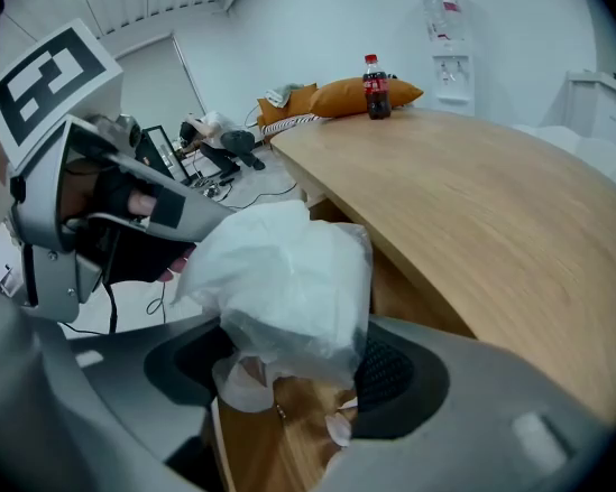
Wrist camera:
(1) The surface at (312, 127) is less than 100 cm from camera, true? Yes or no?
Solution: Yes.
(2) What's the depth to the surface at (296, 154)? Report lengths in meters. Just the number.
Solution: 0.269
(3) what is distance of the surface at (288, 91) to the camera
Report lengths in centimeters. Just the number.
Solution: 163.0
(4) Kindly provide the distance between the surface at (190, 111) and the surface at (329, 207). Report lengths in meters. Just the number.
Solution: 3.306
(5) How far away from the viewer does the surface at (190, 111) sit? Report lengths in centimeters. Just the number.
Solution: 187.4
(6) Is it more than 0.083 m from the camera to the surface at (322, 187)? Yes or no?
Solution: Yes.
